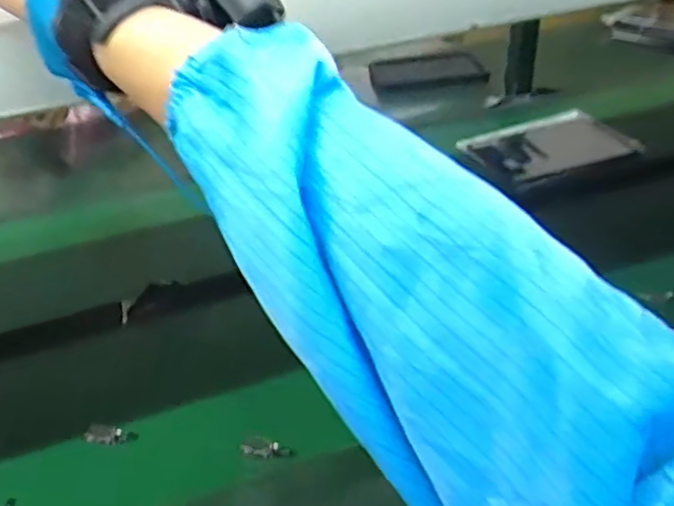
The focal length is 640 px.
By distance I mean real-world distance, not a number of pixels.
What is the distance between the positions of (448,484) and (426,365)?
0.038 m

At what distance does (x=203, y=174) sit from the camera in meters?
0.243

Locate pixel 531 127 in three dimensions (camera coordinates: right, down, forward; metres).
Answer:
(0.359, -0.230, 1.180)

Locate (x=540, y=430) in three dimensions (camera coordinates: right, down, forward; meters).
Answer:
(0.058, 0.050, 0.183)

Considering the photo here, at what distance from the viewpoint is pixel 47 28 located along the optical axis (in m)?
0.291

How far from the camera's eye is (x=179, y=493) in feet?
2.077

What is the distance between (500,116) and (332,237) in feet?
3.573

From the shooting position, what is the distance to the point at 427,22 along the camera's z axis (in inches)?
16.48

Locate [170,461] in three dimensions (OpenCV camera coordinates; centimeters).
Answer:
(-17.1, 21.5, 66.0)

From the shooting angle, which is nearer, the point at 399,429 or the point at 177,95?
the point at 399,429

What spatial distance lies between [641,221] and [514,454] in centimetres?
89.7

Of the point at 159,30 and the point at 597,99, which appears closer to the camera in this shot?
the point at 159,30

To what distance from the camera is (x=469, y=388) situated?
0.196m

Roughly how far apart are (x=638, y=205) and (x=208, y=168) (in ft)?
3.045

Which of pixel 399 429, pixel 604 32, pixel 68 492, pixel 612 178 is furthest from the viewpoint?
pixel 604 32

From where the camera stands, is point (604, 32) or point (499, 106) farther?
point (604, 32)

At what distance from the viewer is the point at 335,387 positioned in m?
0.232

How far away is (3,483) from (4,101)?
0.482 metres

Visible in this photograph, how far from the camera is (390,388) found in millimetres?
216

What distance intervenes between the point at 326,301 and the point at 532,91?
46.91 inches

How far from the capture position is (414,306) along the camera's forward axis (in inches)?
8.19

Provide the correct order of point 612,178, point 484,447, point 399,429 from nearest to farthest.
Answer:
point 484,447
point 399,429
point 612,178

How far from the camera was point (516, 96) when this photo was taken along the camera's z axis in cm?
129.1
